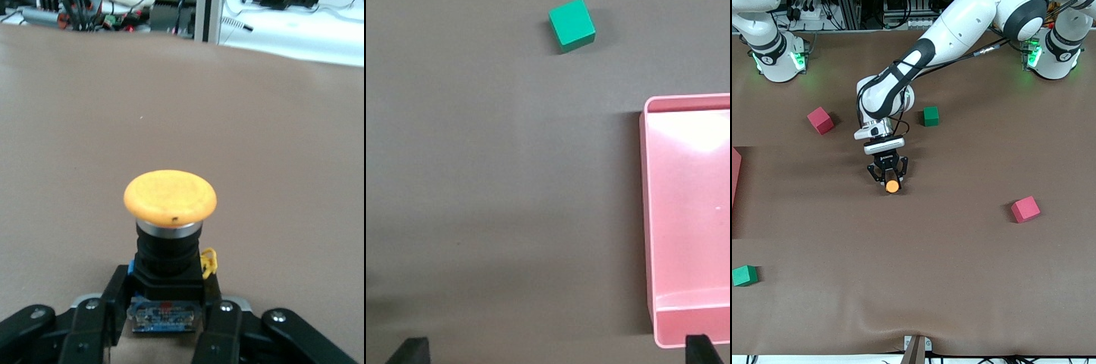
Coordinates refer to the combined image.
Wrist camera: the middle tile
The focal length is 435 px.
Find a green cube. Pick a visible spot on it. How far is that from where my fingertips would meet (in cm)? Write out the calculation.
Where the fingertips would meet: at (558, 342), depth ~ 16.4 cm
Green cube: at (573, 25), depth ~ 57.2 cm
Forward = object depth - fingertip depth = 57.2 - 16.4 = 40.8 cm
Right of the fingertips ~ -0.7 cm
Down from the fingertips ~ -27.0 cm
Distance = sqrt(forward**2 + right**2 + down**2) = sqrt(40.8**2 + (-0.7)**2 + (-27.0)**2) = 48.9 cm
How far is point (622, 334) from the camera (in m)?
0.654
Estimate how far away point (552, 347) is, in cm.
65.2
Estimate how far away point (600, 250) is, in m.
0.643
